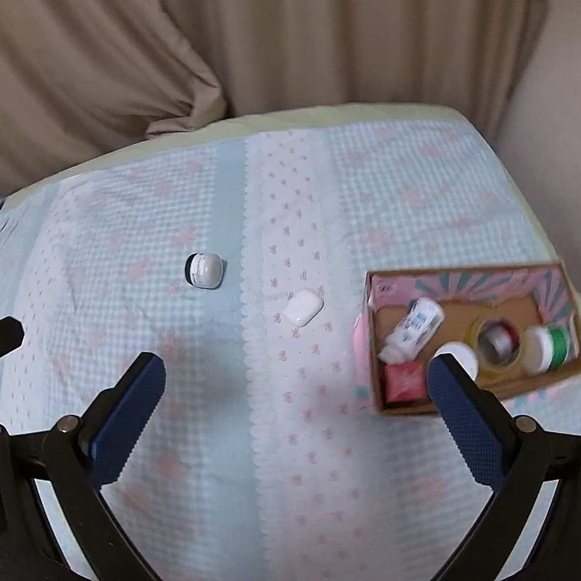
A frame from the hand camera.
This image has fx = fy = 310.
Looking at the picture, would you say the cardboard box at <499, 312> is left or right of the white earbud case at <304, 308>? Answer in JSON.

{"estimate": "right"}

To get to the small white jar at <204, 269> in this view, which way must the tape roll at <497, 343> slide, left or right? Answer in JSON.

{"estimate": "left"}

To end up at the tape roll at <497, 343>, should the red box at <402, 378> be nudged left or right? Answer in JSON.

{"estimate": "right"}

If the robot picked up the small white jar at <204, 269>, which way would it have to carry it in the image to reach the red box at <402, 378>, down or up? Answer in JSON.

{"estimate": "down"}

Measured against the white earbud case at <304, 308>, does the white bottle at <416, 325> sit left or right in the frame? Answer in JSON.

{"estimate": "right"}

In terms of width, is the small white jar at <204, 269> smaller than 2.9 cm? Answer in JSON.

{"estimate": false}

